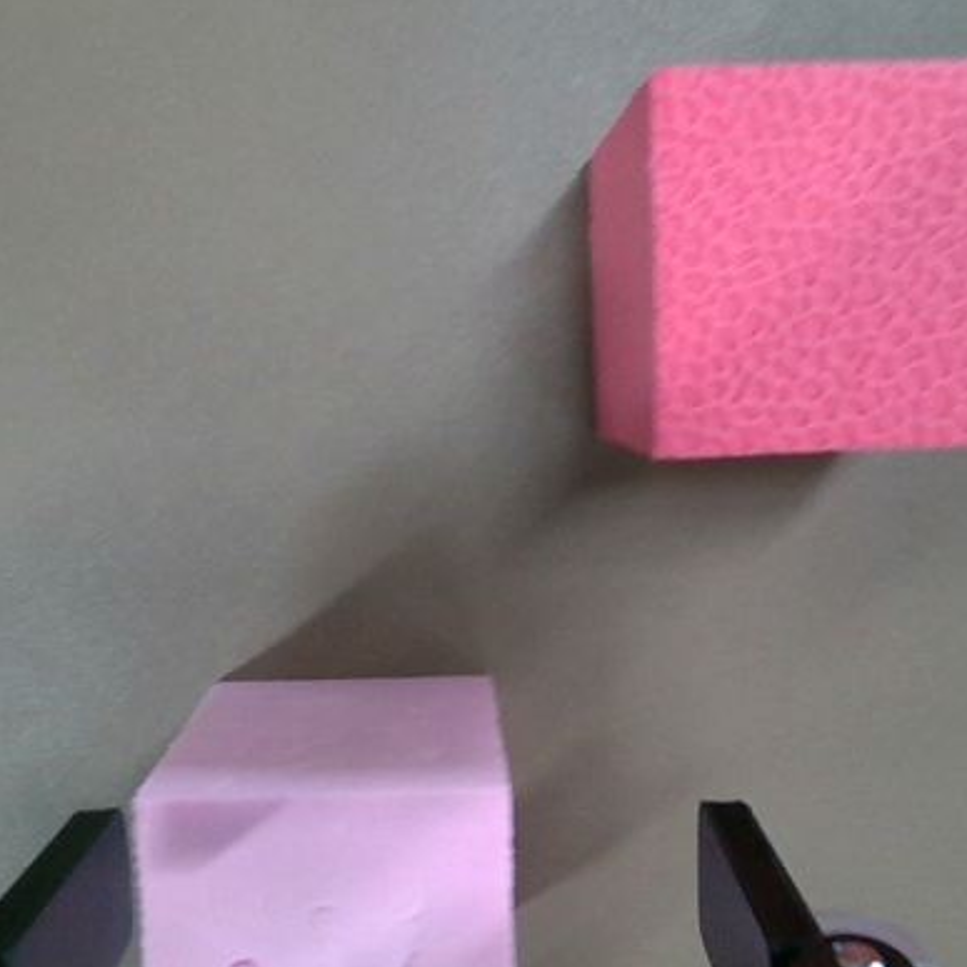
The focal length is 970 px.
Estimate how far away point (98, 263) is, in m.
0.20
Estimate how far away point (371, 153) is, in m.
0.20
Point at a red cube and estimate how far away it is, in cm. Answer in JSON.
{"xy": [825, 253], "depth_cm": 14.8}
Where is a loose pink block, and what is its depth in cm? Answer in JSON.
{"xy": [333, 880], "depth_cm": 16.0}
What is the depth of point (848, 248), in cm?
14.9
